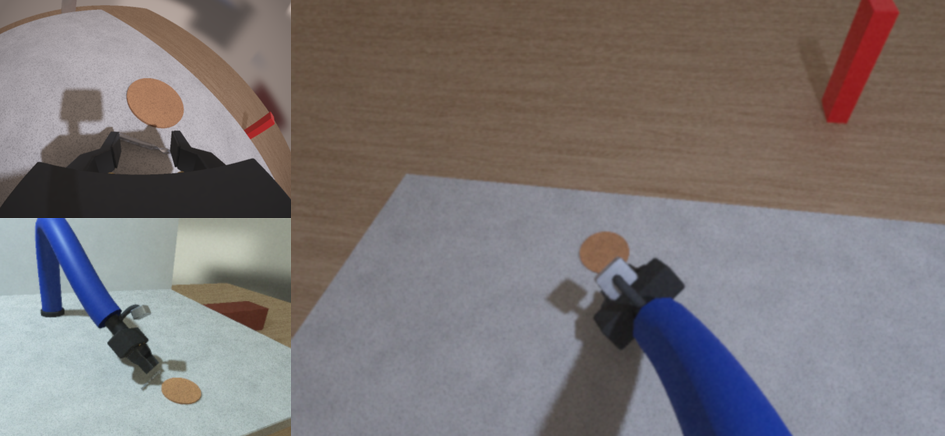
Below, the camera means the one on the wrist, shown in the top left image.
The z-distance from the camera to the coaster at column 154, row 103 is 18.0 cm.
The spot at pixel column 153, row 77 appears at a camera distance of 21.9 cm.
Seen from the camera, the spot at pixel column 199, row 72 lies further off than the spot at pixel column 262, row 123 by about 97.0 cm.
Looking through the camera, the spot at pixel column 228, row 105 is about 192.1 cm away.
